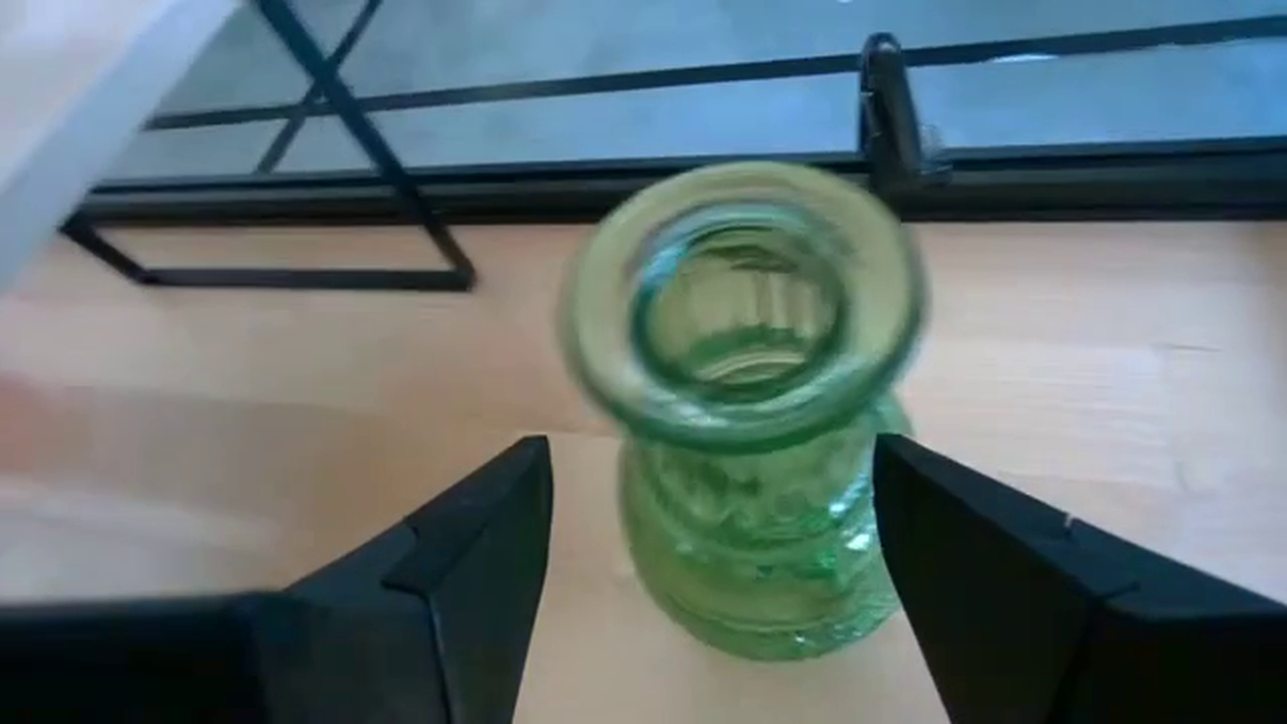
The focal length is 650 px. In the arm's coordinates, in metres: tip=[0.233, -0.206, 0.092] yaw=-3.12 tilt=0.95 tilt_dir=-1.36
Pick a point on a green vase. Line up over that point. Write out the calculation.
Green vase: at (745, 411)
Going straight down, the gripper lands at: (703, 466)
Offset right in the picture ≈ 0.010 m
Offset up in the picture ≈ -0.005 m, after correcting for the viewing angle (in raw pixels, the point is above the landing spot)
Picture right, in the arm's axes = (cos(yaw), sin(yaw)) = (cos(-3.12), sin(-3.12)) = (-1.000, -0.022)
Picture up, in the arm's axes = (-sin(yaw), cos(yaw)) = (0.022, -1.000)
Move = offset right × picture right + offset up × picture up = 0.010 × (-1.000, -0.022) + (-0.005) × (0.022, -1.000) = (-0.010, 0.005) m
Target = tip + move = (0.233, -0.206) + (-0.010, 0.005) = (0.223, -0.201) m
Length of the move = √((-0.010)² + 0.005²) = 0.011 m
Lined up before moving (within 0.02 m)? 0.011 < 0.02, so yes
